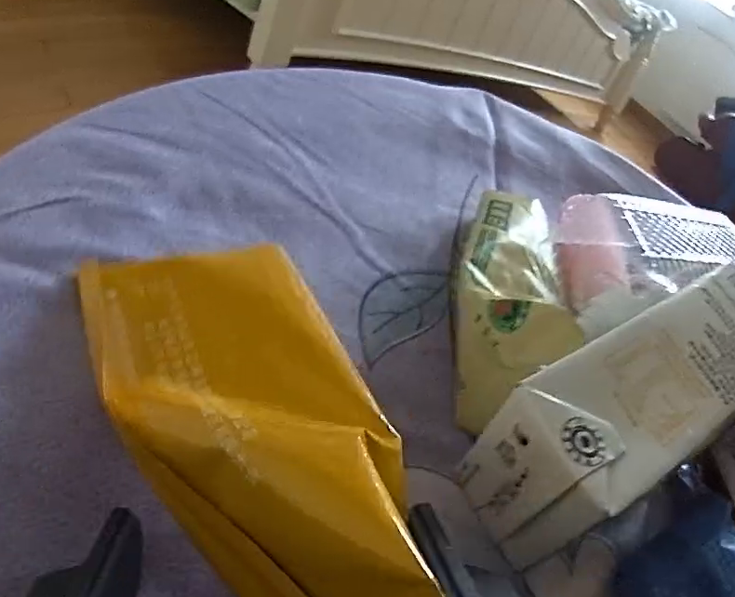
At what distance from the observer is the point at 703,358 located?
0.15 metres

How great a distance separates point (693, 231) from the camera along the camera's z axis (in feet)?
0.69

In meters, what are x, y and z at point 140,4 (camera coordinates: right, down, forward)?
(-0.747, -1.092, 1.763)

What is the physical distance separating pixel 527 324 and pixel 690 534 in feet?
0.27

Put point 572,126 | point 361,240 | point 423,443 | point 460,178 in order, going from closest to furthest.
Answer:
1. point 423,443
2. point 361,240
3. point 460,178
4. point 572,126

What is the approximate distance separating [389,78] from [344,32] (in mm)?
1255

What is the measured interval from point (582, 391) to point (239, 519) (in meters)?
0.09

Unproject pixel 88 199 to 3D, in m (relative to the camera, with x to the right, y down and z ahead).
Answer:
(-0.090, -0.035, 0.172)

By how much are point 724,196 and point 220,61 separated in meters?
2.13

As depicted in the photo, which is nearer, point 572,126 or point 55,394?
point 55,394

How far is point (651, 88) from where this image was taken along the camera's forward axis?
3.04 meters

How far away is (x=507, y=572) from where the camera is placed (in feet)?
0.47

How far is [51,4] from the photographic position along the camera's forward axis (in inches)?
63.41

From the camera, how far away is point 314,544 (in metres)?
0.08

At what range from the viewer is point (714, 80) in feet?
8.92

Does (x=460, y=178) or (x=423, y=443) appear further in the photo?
(x=460, y=178)

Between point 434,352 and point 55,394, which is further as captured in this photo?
point 434,352

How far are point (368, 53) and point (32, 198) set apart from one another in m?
1.53

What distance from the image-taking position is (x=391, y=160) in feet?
0.87

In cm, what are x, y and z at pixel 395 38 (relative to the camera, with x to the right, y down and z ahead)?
(10.7, -75.3, 155.0)

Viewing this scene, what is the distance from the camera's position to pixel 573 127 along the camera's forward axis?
2.32 meters

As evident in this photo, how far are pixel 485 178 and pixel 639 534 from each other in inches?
7.39

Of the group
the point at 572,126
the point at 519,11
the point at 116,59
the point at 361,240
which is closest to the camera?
the point at 361,240
